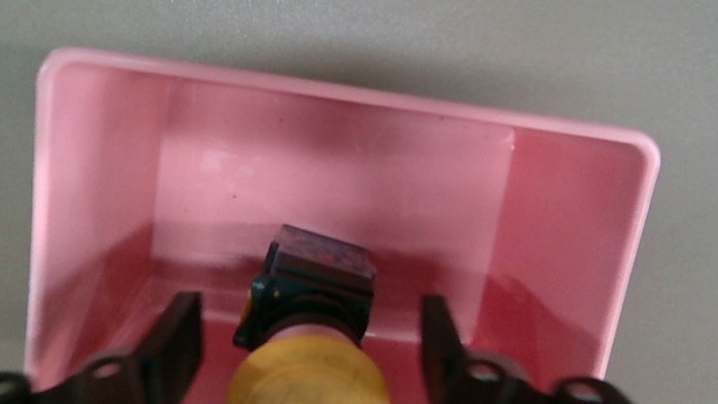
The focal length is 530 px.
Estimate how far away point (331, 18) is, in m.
0.182
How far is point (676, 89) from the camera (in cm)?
19.4
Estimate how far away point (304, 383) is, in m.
0.116
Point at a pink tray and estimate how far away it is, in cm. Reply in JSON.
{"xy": [173, 166], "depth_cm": 18.6}
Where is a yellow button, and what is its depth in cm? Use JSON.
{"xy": [308, 393], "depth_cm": 11.6}
